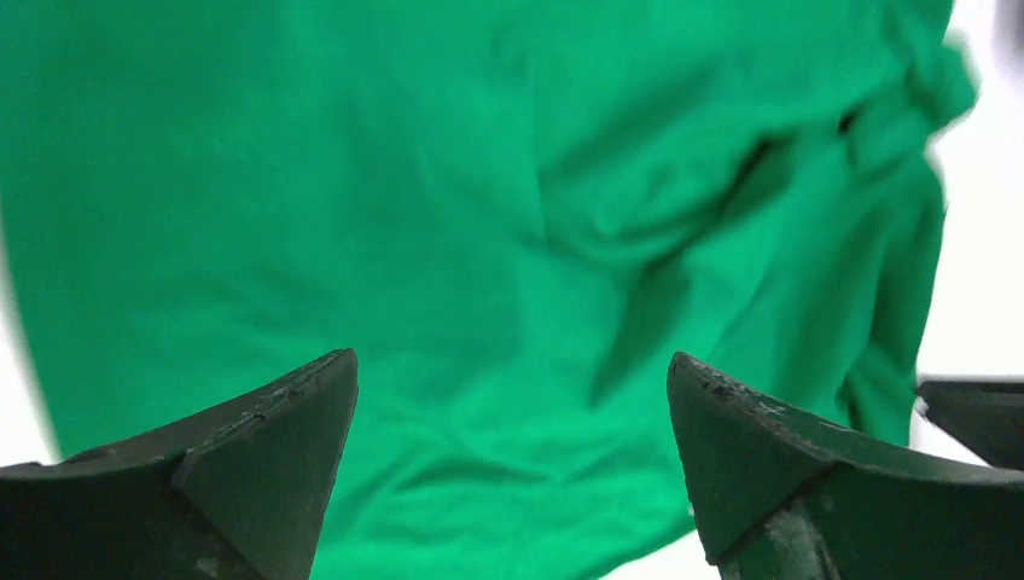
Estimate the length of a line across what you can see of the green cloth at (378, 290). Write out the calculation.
Physical size ≈ 50.0 cm
Endpoints: (16, 290), (930, 290)
Apparent size = 930 - 16 = 914 px
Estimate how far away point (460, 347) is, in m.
0.250
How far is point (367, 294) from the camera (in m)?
0.230
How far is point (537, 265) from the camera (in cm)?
25.9
